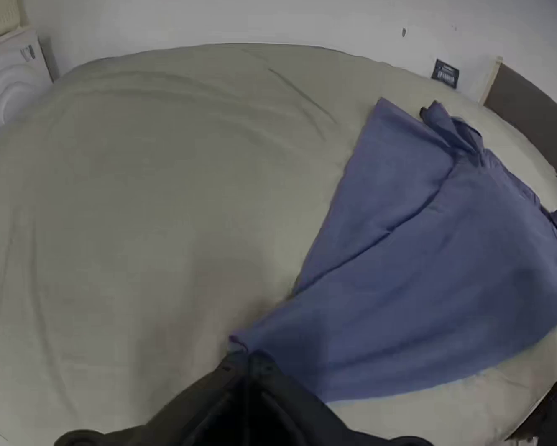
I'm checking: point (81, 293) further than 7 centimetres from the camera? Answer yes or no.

yes

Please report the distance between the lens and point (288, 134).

about 26.5 centimetres

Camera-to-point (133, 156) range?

about 22.0 centimetres

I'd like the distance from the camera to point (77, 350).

about 10.1 centimetres

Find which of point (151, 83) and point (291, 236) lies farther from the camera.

point (151, 83)

